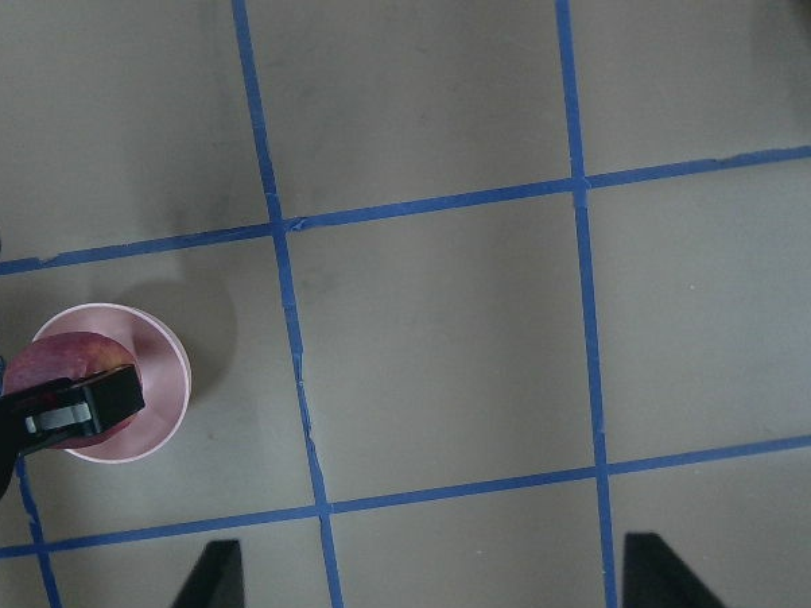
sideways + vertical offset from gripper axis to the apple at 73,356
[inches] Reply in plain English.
Shift 7.4 inches to the left and 0.8 inches up.
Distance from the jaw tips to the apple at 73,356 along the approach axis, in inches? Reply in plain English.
7.5 inches.
